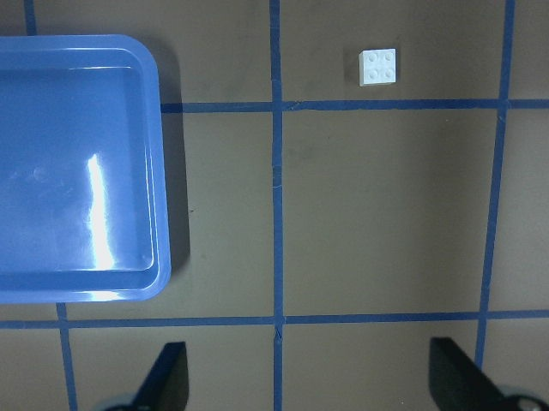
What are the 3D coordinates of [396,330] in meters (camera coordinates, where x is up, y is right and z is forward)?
(-0.147, 0.141, 0.467)

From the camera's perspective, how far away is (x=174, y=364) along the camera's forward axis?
129mm

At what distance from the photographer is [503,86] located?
41.6cm

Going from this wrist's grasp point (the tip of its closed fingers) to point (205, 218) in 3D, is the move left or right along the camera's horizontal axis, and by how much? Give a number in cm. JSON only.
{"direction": "left", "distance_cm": 8.9}

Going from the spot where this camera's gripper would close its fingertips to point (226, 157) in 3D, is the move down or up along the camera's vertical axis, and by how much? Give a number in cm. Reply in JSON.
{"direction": "up", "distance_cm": 10.9}

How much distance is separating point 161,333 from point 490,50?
0.471 meters

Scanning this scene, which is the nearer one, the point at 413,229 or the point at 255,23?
the point at 255,23

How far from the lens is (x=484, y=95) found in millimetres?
418

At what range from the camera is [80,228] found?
0.434 m

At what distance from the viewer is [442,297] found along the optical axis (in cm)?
46.0

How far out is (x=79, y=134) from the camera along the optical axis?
41.6 cm

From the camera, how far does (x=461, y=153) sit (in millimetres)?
429

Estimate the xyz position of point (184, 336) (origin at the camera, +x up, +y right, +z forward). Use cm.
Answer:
(-15.2, -10.6, 46.2)

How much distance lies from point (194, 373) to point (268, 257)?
0.169m

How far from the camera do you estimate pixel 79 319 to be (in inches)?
17.94

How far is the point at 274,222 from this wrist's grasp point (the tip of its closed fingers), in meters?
0.282

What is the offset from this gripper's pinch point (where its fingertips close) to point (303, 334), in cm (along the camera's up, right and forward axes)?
(-9.3, 2.0, 30.5)

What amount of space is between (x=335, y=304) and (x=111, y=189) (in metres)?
0.279

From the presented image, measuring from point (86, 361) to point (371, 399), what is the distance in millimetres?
342

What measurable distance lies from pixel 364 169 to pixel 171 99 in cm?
21.6

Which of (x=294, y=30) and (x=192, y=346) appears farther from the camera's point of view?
(x=192, y=346)

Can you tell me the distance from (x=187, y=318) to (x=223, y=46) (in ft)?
0.983

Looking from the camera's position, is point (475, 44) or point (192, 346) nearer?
point (475, 44)

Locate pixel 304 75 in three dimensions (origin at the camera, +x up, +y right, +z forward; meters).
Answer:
(0.134, 0.029, 0.410)

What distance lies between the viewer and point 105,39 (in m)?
0.371
